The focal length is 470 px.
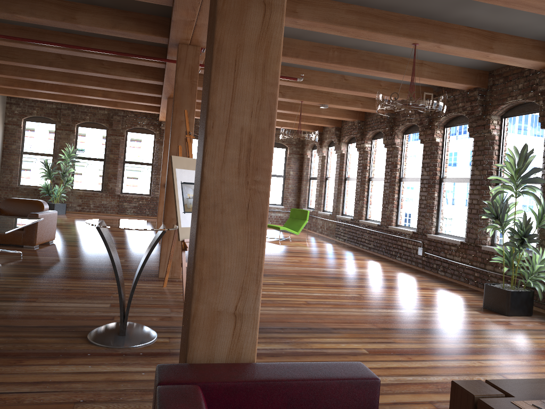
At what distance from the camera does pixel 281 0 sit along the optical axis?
1.97 meters

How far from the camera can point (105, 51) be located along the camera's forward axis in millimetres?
6721

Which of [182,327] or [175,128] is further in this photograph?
[175,128]

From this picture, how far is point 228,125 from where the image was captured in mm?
1919

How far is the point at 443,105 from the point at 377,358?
9.49ft

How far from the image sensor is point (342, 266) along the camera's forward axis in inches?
334

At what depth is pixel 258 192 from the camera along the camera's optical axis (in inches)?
76.9

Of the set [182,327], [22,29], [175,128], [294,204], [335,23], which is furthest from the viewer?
[294,204]

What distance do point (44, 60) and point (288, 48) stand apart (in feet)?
15.5

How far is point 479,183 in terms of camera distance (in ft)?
24.3

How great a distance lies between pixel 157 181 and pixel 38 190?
11.5ft

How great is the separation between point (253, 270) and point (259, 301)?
0.13 metres

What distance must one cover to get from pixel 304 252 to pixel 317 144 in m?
5.41

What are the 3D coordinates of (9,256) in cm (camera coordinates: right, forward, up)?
(-375, 672, -106)

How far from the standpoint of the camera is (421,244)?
8765 mm

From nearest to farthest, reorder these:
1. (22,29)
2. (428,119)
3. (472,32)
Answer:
(472,32) → (22,29) → (428,119)

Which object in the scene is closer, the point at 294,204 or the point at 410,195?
the point at 410,195

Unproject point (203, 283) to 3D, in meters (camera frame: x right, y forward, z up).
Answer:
(-0.28, 1.90, -0.40)

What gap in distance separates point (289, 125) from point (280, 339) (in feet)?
34.7

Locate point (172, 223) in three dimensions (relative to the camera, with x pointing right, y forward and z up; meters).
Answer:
(-1.31, 6.18, -0.53)

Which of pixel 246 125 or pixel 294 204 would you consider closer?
pixel 246 125

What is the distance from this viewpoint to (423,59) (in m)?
7.04

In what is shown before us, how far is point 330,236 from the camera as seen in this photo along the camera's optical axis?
13.2 m
